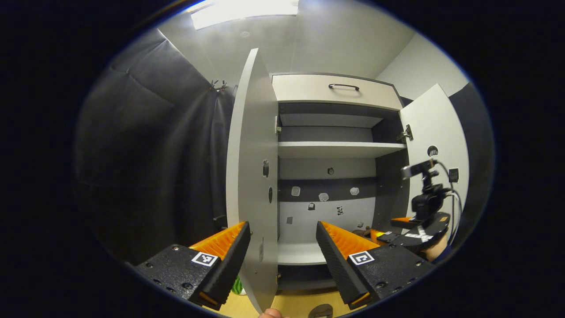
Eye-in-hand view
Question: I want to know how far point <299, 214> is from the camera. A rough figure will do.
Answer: 67 centimetres

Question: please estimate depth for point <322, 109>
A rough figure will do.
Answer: 48 centimetres

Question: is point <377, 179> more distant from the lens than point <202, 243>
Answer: yep

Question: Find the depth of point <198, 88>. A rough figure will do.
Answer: 65 centimetres

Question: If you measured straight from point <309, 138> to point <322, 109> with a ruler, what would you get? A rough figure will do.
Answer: 24 centimetres

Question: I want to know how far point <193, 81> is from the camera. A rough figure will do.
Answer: 60 centimetres

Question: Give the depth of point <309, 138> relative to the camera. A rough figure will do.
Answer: 70 centimetres

